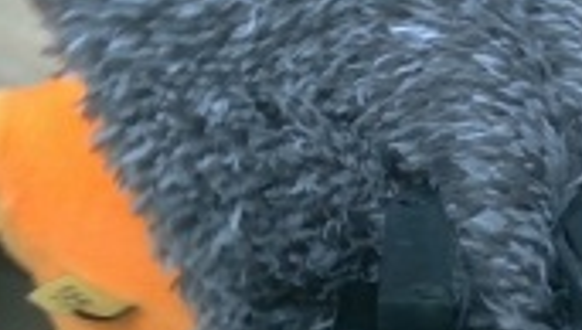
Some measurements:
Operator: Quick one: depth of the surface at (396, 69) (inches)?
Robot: 3.8 inches
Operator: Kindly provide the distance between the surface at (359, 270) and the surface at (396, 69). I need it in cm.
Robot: 2.7 centimetres
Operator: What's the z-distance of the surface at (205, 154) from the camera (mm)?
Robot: 97 millimetres
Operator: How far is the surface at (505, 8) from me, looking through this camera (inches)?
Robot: 4.0 inches
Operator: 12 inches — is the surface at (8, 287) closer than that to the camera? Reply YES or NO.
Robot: YES
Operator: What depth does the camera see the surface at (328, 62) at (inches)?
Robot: 3.9 inches
